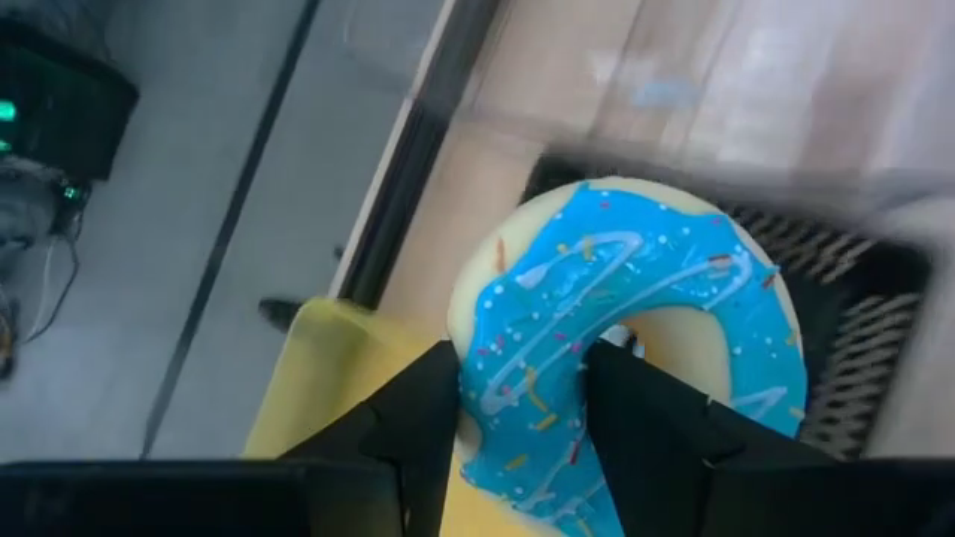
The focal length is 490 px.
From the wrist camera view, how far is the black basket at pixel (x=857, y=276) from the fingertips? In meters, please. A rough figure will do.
0.17
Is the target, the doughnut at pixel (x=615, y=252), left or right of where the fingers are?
right
